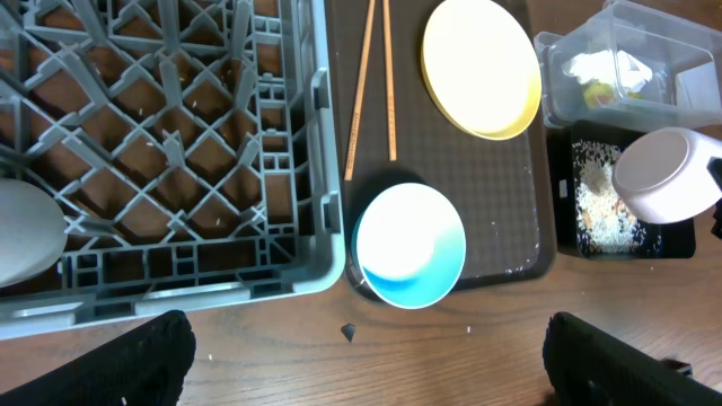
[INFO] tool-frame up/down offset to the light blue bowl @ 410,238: Down 0.137 meters.
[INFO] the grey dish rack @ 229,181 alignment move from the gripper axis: Left 0.121 meters and down 0.055 meters.
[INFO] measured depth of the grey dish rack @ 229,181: 0.330 meters.
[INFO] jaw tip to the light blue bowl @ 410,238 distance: 0.307 meters.
